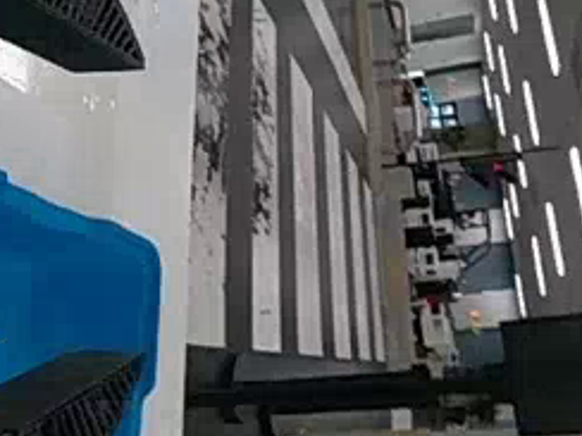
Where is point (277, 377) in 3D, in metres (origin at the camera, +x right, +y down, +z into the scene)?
(-0.068, 0.912, 2.985)

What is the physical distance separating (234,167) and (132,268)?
2352mm

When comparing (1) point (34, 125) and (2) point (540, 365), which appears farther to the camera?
(2) point (540, 365)

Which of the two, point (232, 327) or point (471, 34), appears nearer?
point (232, 327)

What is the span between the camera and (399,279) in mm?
7894

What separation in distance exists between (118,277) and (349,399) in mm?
1291

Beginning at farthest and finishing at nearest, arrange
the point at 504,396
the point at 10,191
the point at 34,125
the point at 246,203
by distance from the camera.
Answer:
the point at 246,203, the point at 504,396, the point at 34,125, the point at 10,191

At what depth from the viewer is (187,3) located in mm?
727

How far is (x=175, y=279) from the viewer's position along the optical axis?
0.612 m

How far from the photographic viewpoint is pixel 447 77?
9294mm

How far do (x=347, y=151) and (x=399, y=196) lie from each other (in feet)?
6.764

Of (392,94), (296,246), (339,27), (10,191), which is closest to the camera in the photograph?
(10,191)

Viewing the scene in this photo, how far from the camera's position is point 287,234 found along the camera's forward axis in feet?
11.271

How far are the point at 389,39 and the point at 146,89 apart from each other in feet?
26.883

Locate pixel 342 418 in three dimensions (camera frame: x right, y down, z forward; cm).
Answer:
(41.9, 160.7, 415.7)

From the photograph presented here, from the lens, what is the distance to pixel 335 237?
15.429 feet

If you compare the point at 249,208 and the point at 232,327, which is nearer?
the point at 232,327

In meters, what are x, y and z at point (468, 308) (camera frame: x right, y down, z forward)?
(4.013, 2.044, 11.424)

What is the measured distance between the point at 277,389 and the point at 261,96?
2.092m

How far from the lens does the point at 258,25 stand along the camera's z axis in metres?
3.409

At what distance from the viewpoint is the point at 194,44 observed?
28.77 inches

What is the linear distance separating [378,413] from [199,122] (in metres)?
4.440

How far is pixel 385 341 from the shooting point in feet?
22.244
